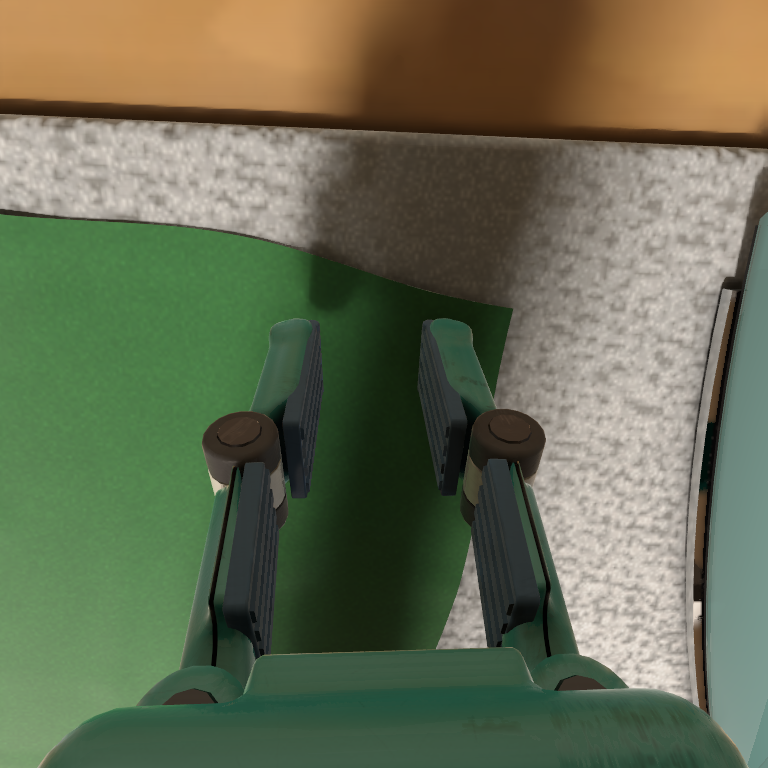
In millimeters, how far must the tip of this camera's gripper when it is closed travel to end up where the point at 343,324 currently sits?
51

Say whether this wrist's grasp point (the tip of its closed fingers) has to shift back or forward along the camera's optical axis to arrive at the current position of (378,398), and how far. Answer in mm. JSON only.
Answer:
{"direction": "forward", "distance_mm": 54}

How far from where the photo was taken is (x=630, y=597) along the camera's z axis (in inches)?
8.83

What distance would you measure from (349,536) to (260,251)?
0.12 meters

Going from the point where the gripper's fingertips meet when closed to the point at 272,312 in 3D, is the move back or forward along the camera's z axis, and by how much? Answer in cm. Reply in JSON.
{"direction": "forward", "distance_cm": 4.3}

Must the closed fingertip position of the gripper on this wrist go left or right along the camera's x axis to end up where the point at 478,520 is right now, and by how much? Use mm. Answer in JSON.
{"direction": "right", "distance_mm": 22}

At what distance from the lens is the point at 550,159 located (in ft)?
0.56

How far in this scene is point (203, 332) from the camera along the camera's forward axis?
0.18 meters

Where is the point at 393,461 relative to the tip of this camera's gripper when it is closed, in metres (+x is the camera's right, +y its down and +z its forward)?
(0.007, 0.030, 0.062)

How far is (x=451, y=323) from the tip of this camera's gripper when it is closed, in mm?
27

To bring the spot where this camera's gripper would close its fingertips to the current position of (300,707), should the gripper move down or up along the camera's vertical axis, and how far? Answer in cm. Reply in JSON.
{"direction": "down", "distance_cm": 3.3}

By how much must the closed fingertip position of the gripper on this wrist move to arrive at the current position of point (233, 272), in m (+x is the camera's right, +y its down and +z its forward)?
(-0.049, -0.039, 0.038)

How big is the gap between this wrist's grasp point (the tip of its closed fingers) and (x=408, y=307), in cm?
5.2

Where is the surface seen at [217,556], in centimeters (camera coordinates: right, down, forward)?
(-2.6, 2.7, 8.0)

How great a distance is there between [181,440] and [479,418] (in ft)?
0.42

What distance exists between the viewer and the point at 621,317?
0.613 ft

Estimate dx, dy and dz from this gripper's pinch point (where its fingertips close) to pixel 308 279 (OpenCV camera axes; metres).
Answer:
(-0.023, -0.036, 0.038)

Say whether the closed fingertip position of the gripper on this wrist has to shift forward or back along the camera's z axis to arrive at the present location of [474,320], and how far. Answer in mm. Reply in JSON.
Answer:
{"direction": "forward", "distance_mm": 47}

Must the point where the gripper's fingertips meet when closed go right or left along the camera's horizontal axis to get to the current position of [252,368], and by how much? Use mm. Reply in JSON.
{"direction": "left", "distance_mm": 45}

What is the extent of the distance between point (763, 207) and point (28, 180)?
0.815 feet
